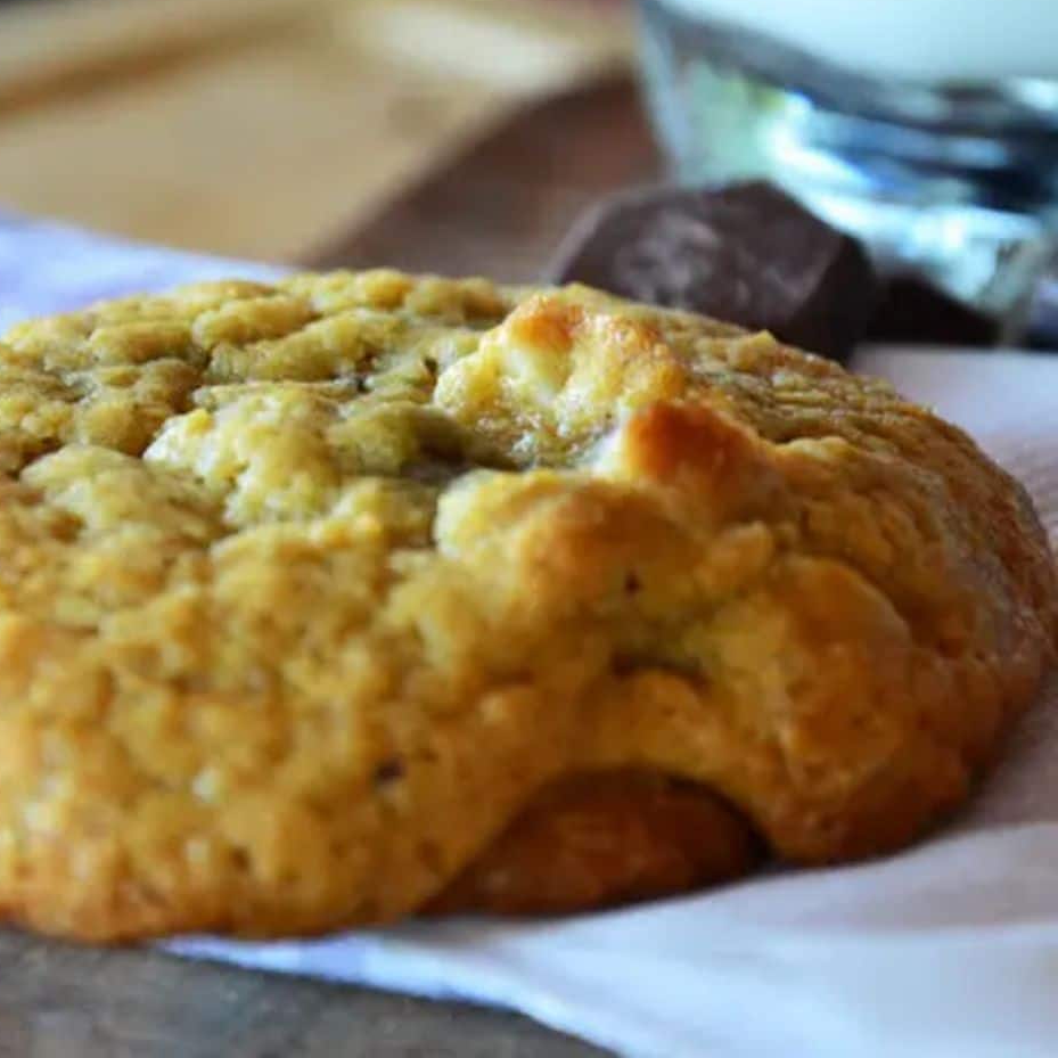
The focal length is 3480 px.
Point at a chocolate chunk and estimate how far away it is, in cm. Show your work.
Pixel: (728, 261)
Endpoints: (574, 229), (872, 292)
Apparent size = √((872 - 574)² + (292 - 229)²) = 305 px
Physical size ≈ 2.6 cm
Depth = focal length · physical size / apparent size = 3480 · 2.6 / 305 = 29.7 cm
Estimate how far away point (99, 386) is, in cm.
24.8
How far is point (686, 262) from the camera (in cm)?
29.7
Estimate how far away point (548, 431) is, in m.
0.237
